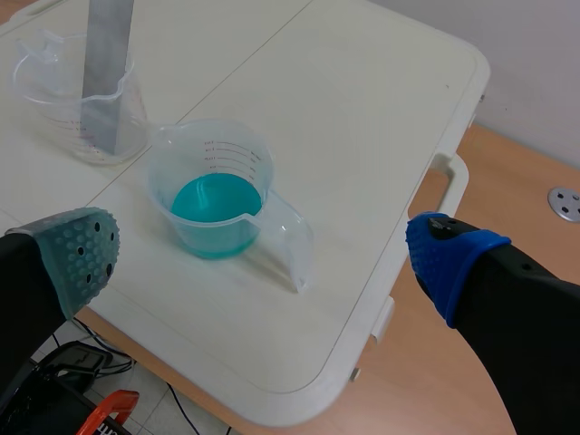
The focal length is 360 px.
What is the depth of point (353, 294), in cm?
31.1
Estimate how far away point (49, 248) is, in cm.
8.5
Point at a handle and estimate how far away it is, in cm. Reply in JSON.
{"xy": [299, 249], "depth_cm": 31.2}
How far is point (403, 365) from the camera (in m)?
0.442
